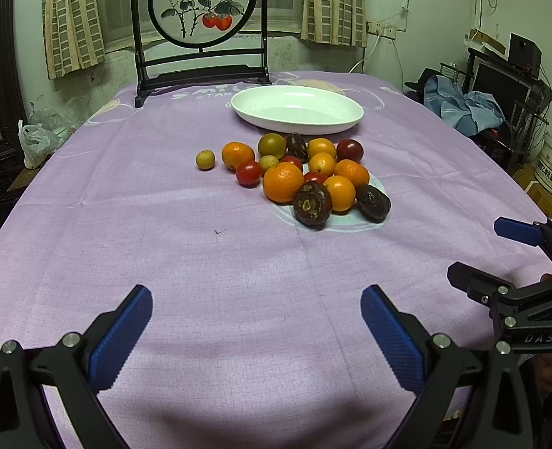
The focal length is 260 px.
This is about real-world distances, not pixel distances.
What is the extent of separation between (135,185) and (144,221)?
0.247ft

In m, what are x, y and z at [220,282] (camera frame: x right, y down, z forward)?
(-0.046, 0.049, 0.208)

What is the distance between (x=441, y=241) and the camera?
0.817 feet

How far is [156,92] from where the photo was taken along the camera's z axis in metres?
0.599

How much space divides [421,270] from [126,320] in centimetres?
24.1

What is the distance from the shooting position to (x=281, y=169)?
0.882ft

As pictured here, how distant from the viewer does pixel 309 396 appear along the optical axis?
0.141 m

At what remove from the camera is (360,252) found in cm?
23.6

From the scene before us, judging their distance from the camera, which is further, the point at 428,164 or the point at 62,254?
the point at 428,164

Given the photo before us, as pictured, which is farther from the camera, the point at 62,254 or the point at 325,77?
the point at 325,77

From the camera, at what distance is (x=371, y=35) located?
3.494ft

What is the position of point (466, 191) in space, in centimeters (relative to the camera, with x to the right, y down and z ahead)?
(30.2, -4.6, 31.9)

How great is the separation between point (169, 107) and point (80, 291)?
457 mm

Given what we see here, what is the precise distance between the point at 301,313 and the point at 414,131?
464 mm

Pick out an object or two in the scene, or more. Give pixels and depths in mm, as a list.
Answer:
- oval white plate (297, 123): 361 mm
- fruits (300, 177): 272 mm
- table (180, 265): 217 mm

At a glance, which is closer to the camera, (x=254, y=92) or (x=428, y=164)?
(x=428, y=164)

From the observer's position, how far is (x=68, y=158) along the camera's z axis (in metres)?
0.330

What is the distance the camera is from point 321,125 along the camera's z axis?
36.6 cm
